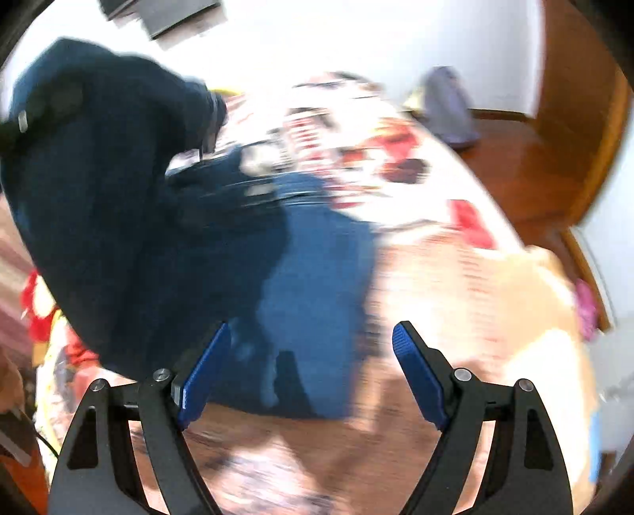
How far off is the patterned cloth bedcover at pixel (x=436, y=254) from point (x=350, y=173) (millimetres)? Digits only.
206
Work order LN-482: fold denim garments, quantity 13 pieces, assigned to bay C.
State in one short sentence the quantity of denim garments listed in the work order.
The work order lists 13 pieces.
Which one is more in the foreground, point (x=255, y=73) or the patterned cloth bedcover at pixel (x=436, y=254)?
patterned cloth bedcover at pixel (x=436, y=254)
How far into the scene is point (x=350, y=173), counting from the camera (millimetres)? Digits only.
370
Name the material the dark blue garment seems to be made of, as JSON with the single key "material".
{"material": "denim"}
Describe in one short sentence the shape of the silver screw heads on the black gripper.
The silver screw heads are round.
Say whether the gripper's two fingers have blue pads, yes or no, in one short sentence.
Yes, both gripper fingers have blue pads.
